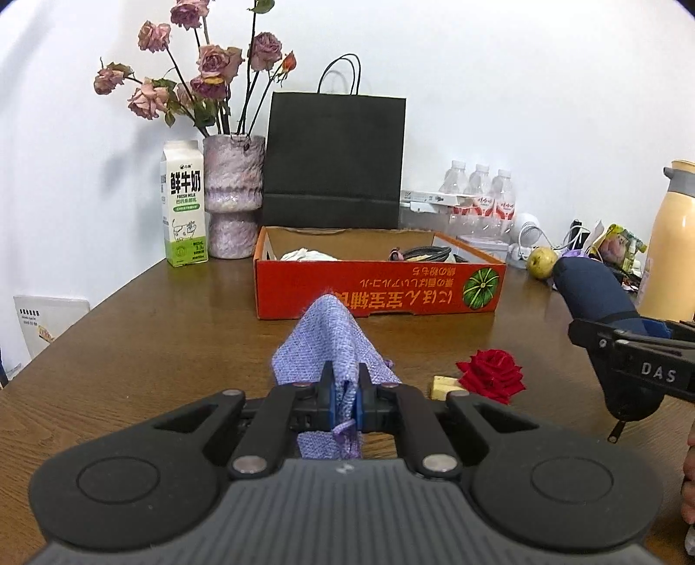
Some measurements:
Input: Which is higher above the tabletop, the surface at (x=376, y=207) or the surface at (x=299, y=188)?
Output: the surface at (x=299, y=188)
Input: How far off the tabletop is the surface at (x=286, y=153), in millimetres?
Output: about 201 mm
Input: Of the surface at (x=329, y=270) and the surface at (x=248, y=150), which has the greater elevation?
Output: the surface at (x=248, y=150)
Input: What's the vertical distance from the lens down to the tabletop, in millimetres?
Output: about 165 mm
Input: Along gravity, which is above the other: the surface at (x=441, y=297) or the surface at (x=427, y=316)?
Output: the surface at (x=441, y=297)
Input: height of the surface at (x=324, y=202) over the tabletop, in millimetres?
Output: about 112 mm
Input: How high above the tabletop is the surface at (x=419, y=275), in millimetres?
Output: about 55 mm
